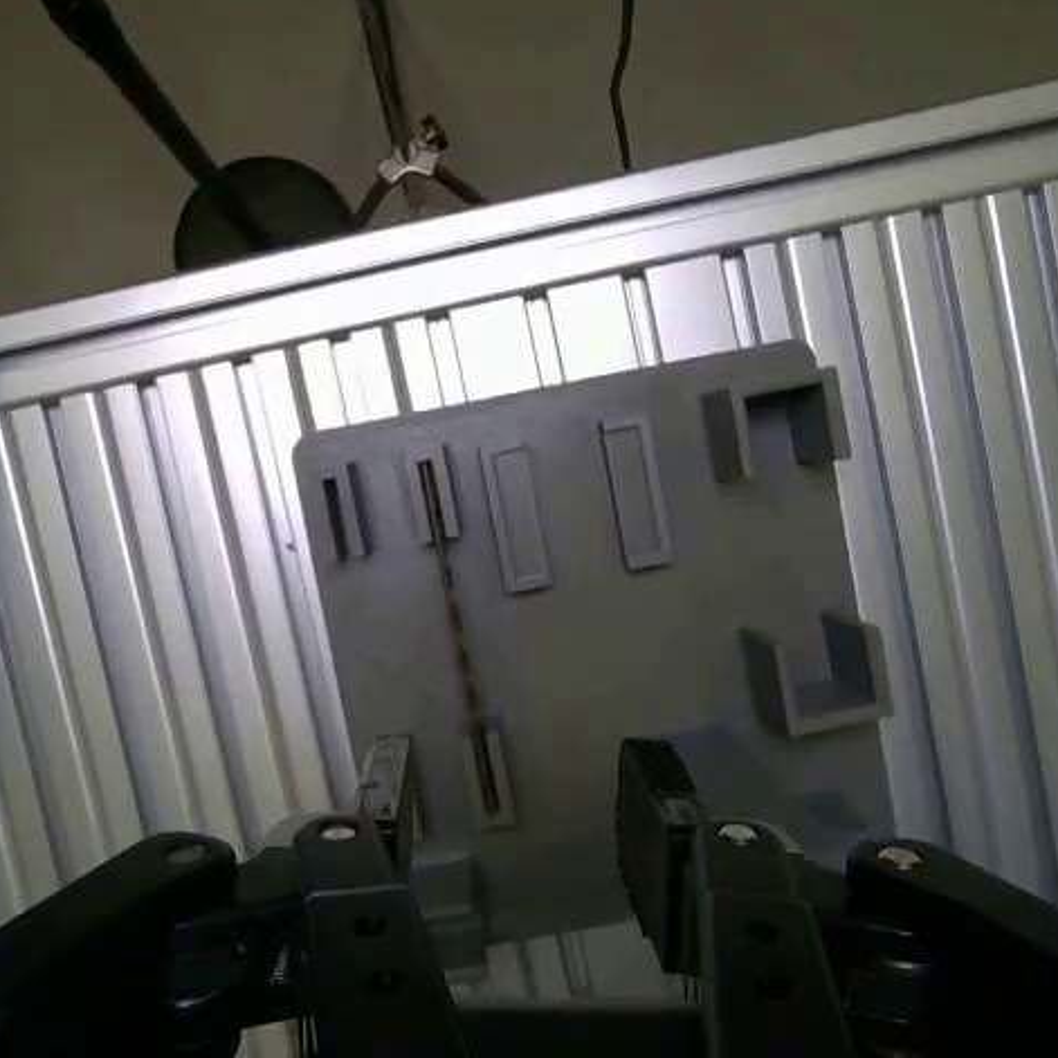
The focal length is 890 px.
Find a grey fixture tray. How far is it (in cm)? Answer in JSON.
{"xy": [641, 524], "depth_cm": 33.9}
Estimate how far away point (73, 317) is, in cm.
35.1
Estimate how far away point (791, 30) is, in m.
1.068
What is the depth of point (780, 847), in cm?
10.9
